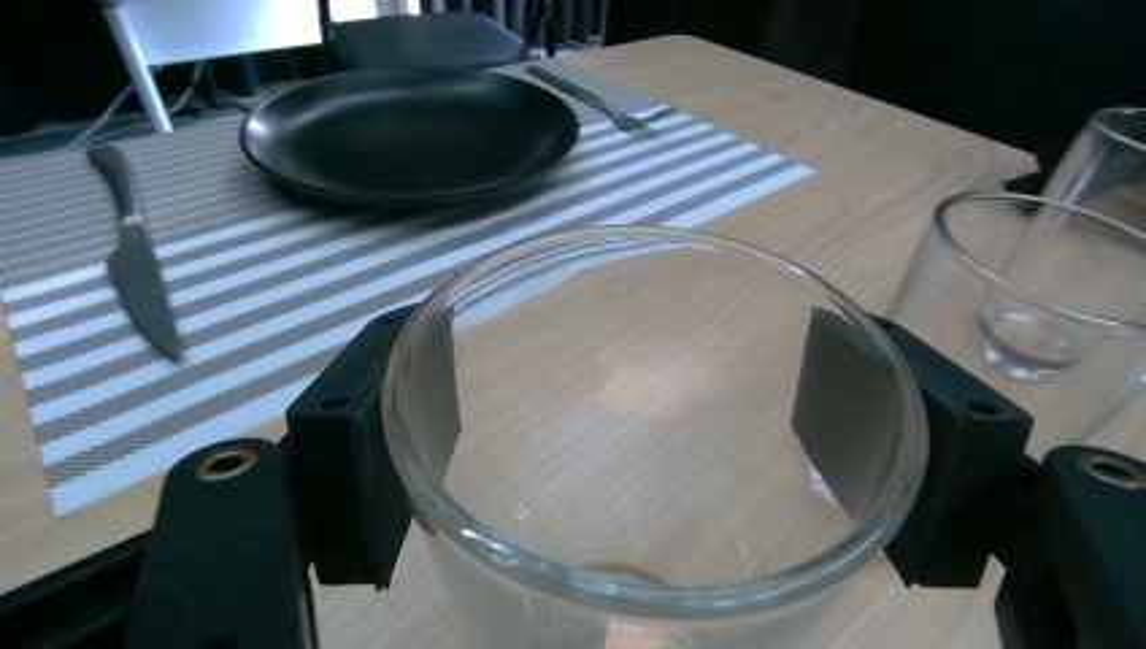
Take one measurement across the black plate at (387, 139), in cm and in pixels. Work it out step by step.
Real size ≈ 20.5 cm
Edge pixels: (241, 137), (577, 137)
Size in the image = 577 - 241 = 336 px
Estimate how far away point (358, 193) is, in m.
0.312
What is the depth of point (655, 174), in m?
0.406
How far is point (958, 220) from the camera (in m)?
0.174
